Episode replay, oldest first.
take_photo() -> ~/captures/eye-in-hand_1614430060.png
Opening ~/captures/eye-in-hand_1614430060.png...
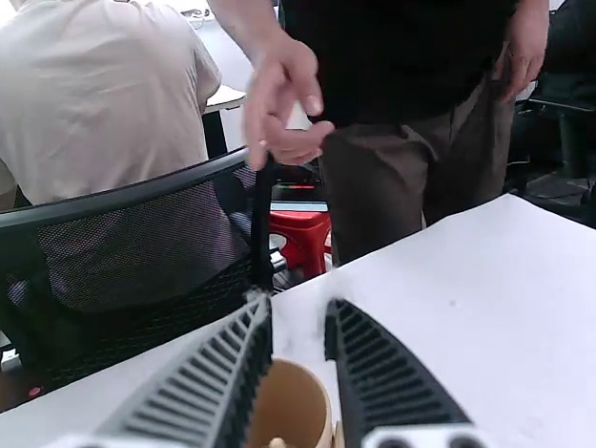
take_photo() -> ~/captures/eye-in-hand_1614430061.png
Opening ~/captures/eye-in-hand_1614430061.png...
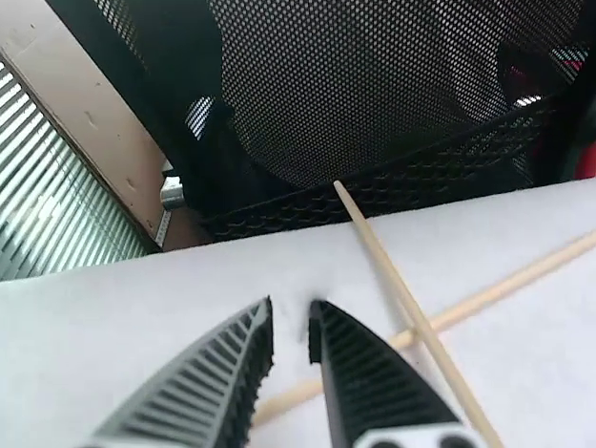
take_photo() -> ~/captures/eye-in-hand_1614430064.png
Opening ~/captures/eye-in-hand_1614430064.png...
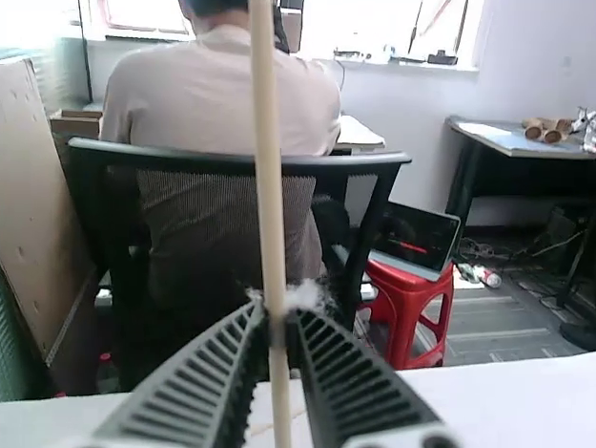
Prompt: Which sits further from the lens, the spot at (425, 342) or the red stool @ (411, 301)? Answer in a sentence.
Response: Out of the red stool @ (411, 301) and the spot at (425, 342), the one further from the camera is the spot at (425, 342).

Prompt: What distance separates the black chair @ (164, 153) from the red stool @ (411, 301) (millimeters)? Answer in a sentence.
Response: A straight line from the black chair @ (164, 153) to the red stool @ (411, 301) would be 936 millimetres long.

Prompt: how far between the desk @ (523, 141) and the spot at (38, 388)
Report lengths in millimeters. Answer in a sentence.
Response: The 3D distance between the desk @ (523, 141) and the spot at (38, 388) comes to 1991 millimetres.

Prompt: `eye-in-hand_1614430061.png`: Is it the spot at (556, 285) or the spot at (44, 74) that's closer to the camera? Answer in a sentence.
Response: Of the spot at (44, 74) and the spot at (556, 285), the one nearer the lens is the spot at (556, 285).

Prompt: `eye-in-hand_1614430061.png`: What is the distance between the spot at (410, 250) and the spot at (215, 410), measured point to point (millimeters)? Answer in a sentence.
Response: In the real scene, the spot at (410, 250) and the spot at (215, 410) are separated by 152 millimetres, point to point.

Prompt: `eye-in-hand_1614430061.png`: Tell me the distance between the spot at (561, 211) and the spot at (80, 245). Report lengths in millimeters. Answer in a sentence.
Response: The spot at (561, 211) and the spot at (80, 245) are 772 millimetres apart.

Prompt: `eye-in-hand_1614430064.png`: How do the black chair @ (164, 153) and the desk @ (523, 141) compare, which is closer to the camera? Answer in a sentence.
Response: Comparing the black chair @ (164, 153) with the desk @ (523, 141), the nearer to the camera is the black chair.

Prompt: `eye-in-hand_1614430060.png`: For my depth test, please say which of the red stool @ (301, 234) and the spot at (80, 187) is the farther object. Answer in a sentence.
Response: Out of the red stool @ (301, 234) and the spot at (80, 187), the one further from the camera is the red stool @ (301, 234).

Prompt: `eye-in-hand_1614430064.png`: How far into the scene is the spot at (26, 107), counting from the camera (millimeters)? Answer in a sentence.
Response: Along the camera's viewing axis, the spot at (26, 107) is 1089 millimetres out.

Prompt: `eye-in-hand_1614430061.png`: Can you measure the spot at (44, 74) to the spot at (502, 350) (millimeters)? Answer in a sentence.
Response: The actual distance between the spot at (44, 74) and the spot at (502, 350) is close to 834 millimetres.

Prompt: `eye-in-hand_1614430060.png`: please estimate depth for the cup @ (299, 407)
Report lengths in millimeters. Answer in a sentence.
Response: In camera coordinates, the cup @ (299, 407) has a depth of 277 millimetres.

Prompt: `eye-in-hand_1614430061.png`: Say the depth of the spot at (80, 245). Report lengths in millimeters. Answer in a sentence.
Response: From the lens, the spot at (80, 245) is about 781 millimetres away.

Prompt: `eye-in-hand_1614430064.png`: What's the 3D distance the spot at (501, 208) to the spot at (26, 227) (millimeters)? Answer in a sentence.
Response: The spot at (501, 208) and the spot at (26, 227) are 2361 millimetres apart.

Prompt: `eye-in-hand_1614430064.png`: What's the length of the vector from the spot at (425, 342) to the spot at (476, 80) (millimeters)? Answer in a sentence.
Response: The straight-line distance between the spot at (425, 342) and the spot at (476, 80) is 1345 millimetres.

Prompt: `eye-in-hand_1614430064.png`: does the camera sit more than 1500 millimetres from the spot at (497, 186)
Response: Yes

